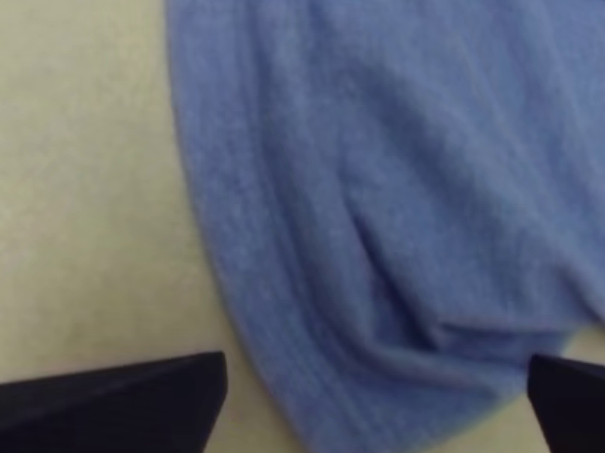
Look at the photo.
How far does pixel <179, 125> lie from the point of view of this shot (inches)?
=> 5.5 inches
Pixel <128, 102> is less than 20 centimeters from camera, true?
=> yes
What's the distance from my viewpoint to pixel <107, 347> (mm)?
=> 130 millimeters
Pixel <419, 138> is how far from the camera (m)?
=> 0.151 meters
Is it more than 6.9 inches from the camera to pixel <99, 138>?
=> no
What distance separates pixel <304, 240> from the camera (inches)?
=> 5.7 inches
